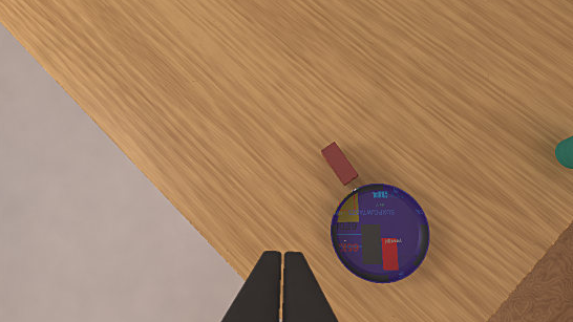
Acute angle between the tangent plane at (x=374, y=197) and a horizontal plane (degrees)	1
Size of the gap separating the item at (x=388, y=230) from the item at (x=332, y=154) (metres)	0.011
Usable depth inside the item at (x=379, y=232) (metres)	0.015
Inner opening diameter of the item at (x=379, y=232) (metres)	0.121
